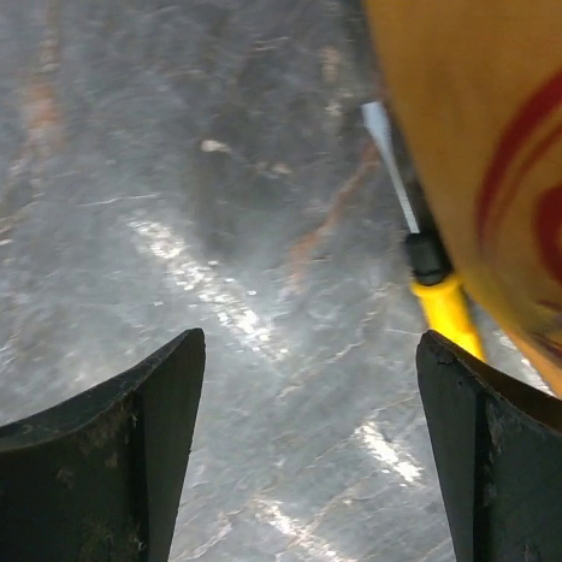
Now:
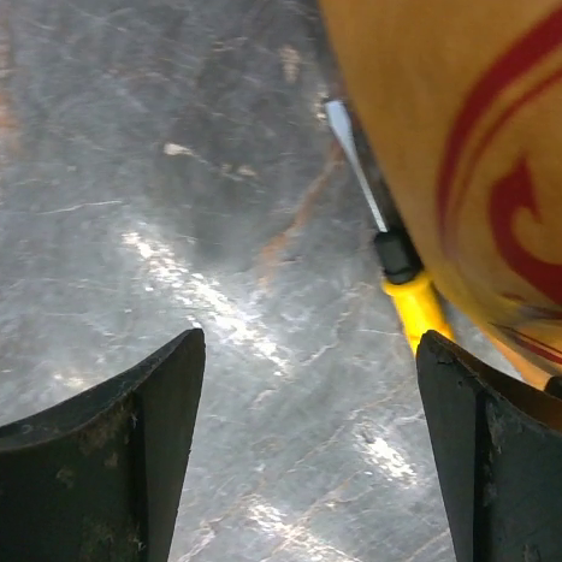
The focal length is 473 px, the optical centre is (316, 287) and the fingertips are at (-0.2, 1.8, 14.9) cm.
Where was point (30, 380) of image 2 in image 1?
[60, 369]
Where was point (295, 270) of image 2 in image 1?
[324, 268]
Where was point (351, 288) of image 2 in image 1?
[379, 287]
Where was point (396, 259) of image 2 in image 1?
[427, 260]
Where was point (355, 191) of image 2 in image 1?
[388, 192]
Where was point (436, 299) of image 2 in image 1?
[464, 301]
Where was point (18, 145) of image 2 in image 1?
[60, 137]
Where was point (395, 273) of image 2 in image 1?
[425, 275]
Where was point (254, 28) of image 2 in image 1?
[296, 28]
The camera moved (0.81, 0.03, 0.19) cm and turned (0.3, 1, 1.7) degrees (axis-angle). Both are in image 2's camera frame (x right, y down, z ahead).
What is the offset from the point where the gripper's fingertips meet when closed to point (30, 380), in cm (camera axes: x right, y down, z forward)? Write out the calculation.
Same point in image 1: (60, 369)
Lens distortion: small
With the camera's turn undone = (60, 369) rotated by (-0.3, -1, -1.7) degrees = (52, 380)
Shift in x = 52 - 30 = 22 px
Pixels from centre = 52 - 316 = -264 px
Depth = (focal length × move right - pixels from centre × move ahead) / shift = (473 × 0.81 - (-264) × 0.19) / 22 = (383.13 - (-50.16)) / 22 = 433.29 / 22 = 19.7 cm
Right of the camera ≈ -12.1 cm
Down from the camera ≈ 4.0 cm
Offset = (right, down, depth) - fingertips = (-12.1, 4.0, 19.7) - (-0.2, 1.8, 14.9) = (-11.9, 2.2, 4.8) cm
Would the fingertips close on that exact spot? no
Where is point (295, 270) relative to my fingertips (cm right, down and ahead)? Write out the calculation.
Same point in image 1: (324, 268)
Lens distortion: small
With the camera's turn undone = (324, 268) rotated by (-0.3, -1, -1.7) degrees = (315, 270)
Shift in x = 315 - 295 = 20 px
Pixels from centre = 315 - 316 = -1 px
Depth = (focal length × move right - pixels from centre × move ahead) / shift = (473 × 0.81 - (-1) × 0.19) / 20 = (383.13 - (-0.19)) / 20 = 383.32 / 20 = 19.2 cm
Right of the camera = (x - centre x) × depth / focal length = (295 - 316) × 19.2 / 473 = -0.9 cm
Down from the camera = (y - centre y) × depth / focal length = (270 - 287) × 19.2 / 473 = -0.7 cm
Offset = (right, down, depth) - fingertips = (-0.9, -0.7, 19.2) - (-0.2, 1.8, 14.9) = (-0.7, -2.5, 4.3) cm
Would the fingertips close on that exact spot? no
